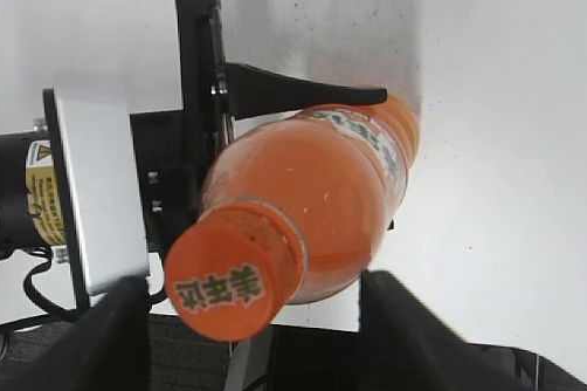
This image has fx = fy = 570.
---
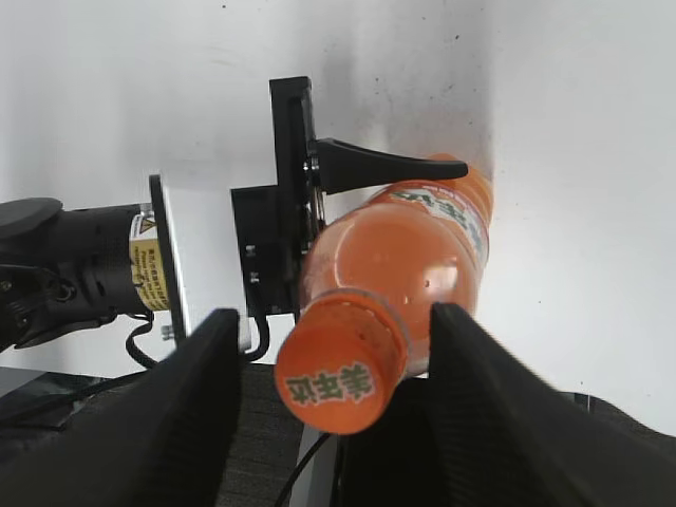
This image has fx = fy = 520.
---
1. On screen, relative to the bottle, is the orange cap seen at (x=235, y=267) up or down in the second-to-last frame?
Down
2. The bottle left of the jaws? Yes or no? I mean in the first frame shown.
No
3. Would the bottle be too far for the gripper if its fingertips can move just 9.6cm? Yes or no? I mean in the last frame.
No
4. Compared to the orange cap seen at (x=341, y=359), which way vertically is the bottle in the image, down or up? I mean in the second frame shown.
Up
